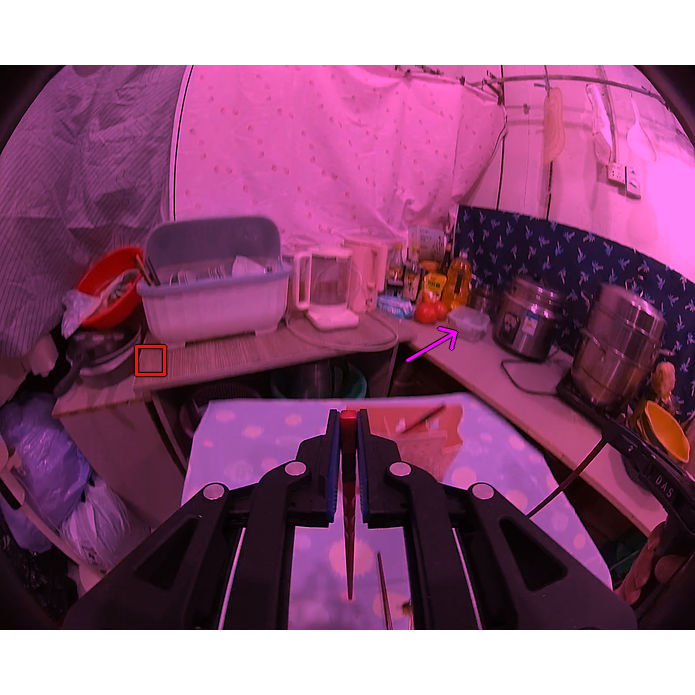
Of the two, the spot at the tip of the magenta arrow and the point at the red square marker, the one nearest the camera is the point at the red square marker.
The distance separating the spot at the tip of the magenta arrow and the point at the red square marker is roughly 0.960 meters.
